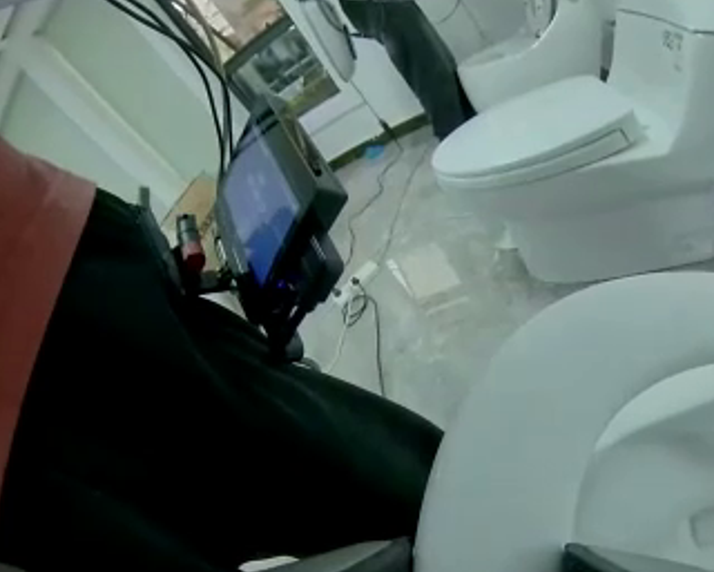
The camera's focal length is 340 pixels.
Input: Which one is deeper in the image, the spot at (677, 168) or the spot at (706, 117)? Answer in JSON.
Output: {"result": "spot at (677, 168)"}
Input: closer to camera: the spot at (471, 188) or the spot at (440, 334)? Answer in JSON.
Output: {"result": "spot at (471, 188)"}
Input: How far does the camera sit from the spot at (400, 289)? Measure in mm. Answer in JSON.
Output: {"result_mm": 1178}
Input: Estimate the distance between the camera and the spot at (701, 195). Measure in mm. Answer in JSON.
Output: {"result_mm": 514}
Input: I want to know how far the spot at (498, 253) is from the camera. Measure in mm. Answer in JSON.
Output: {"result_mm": 1026}
